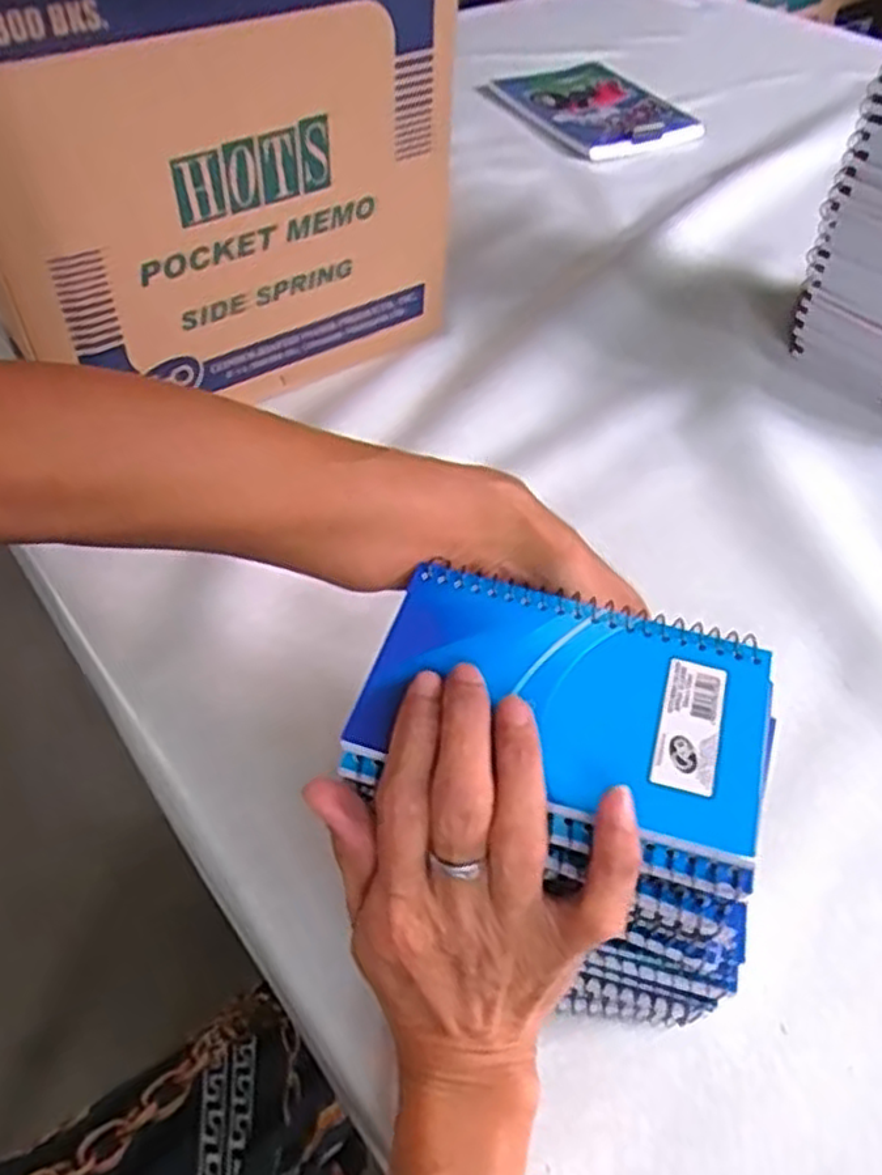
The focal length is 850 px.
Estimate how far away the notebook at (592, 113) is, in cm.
98.5
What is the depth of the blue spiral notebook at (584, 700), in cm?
28.6
